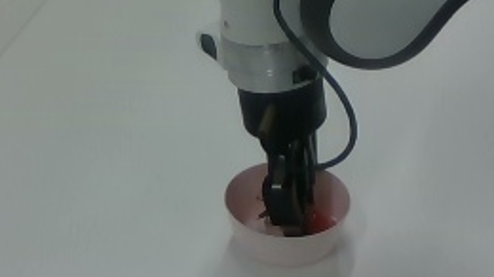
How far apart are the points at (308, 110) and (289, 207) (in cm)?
8.7
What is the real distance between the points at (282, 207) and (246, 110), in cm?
9.1
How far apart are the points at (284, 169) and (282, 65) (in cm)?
10.4
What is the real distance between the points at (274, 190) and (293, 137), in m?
0.049
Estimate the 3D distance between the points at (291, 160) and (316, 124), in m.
0.038
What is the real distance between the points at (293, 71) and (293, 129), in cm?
6.1
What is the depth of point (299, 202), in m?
1.042
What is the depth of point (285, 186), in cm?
99.5
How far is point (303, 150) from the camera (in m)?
1.027
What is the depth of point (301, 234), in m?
1.067
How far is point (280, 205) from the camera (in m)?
1.014
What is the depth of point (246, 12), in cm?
93.5
